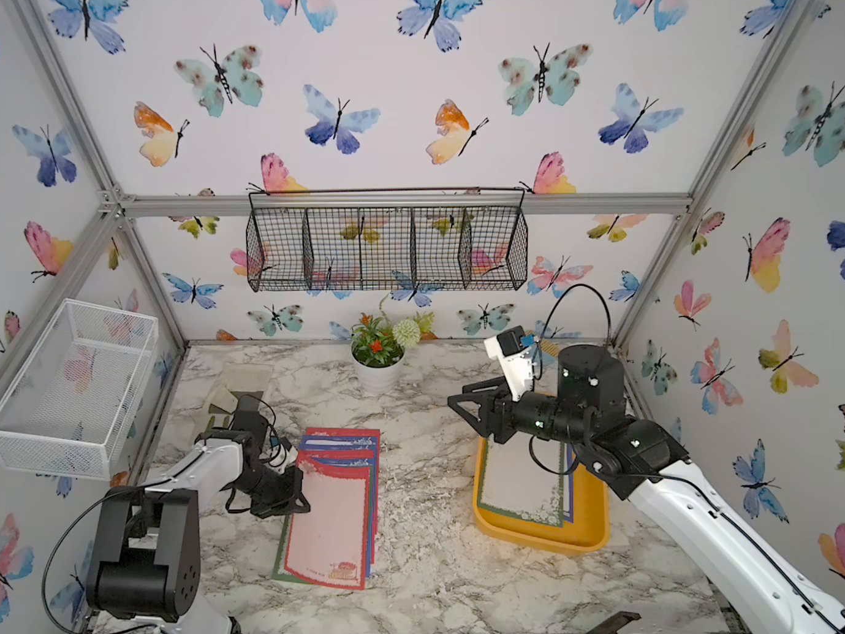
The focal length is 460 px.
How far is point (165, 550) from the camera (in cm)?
46.3
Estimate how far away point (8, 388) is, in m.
0.625
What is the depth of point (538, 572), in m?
0.861
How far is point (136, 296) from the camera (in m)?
1.076
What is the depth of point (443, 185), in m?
0.913
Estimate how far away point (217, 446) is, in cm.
64.8
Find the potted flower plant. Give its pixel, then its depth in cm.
(378, 346), 101.2 cm
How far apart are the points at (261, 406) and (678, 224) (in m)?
1.004
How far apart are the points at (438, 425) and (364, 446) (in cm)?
17.8
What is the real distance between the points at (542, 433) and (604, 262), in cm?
67.5
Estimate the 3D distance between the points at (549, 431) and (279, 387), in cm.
71.8
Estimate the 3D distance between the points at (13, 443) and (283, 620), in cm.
50.3
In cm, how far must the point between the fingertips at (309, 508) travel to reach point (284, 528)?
6.6
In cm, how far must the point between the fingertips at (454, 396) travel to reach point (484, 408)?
8.2
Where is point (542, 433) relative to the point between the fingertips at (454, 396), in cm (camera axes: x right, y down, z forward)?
9.8, 4.5, -9.5
